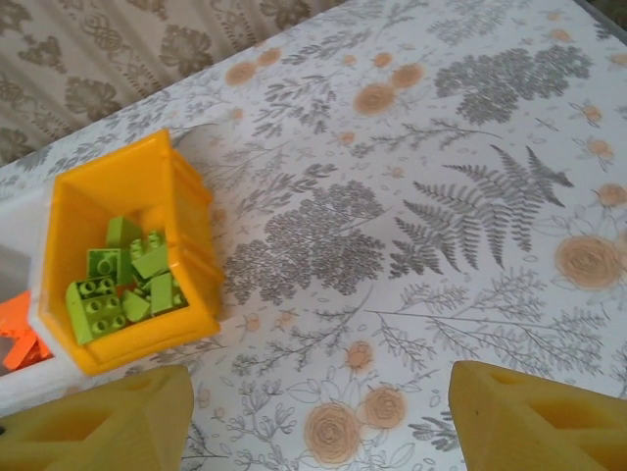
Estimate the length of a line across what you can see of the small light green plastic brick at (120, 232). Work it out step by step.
Physical size ~ 3.2 cm
Endpoints: (107, 232), (141, 232)
Apparent size = 141 - 107 = 34 px
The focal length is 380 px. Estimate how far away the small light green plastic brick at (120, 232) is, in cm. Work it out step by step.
Distance = focal length * physical size / apparent size = 380 * 3.2 / 34 = 35.8 cm
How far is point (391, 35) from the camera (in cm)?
42.0
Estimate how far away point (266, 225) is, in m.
0.358
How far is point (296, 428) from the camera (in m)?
0.274
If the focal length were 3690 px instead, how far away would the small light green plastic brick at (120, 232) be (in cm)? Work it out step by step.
Distance = focal length * physical size / apparent size = 3690 * 3.2 / 34 = 347.3 cm
